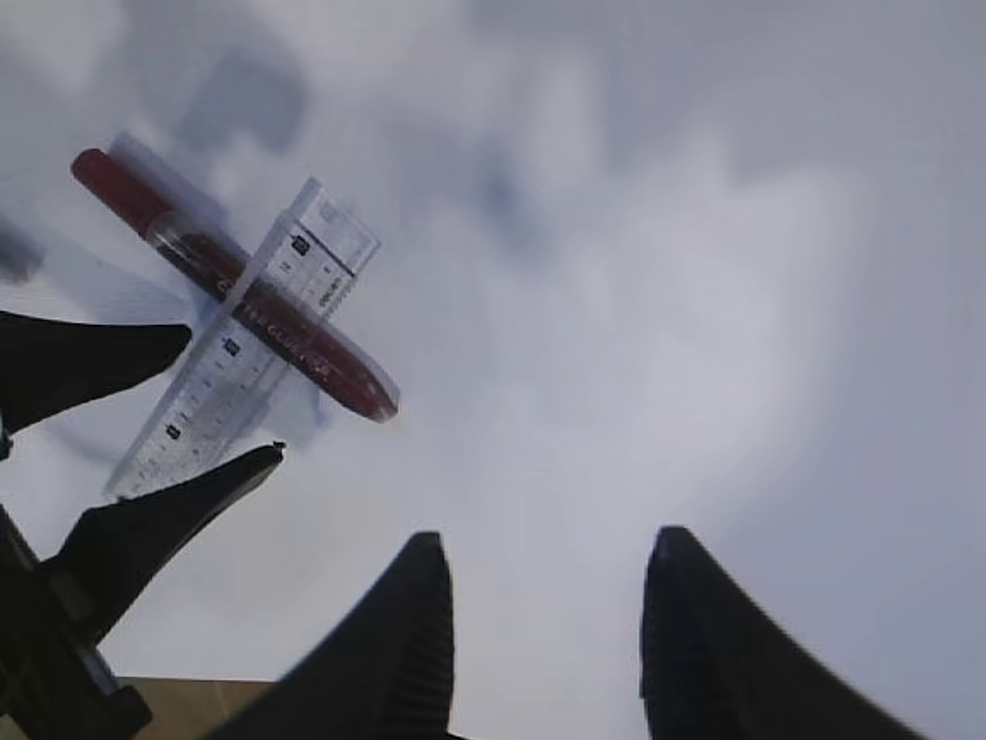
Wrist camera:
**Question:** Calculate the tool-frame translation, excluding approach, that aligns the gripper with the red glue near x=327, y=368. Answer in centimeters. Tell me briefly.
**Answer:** Move 6.7 cm left and 3.7 cm down.

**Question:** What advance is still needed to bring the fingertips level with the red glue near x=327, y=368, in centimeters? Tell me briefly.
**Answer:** About 15.2 cm.

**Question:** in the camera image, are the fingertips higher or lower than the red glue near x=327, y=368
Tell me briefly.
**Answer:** In the camera image, the fingertips appear lower than the red glue near x=327, y=368.

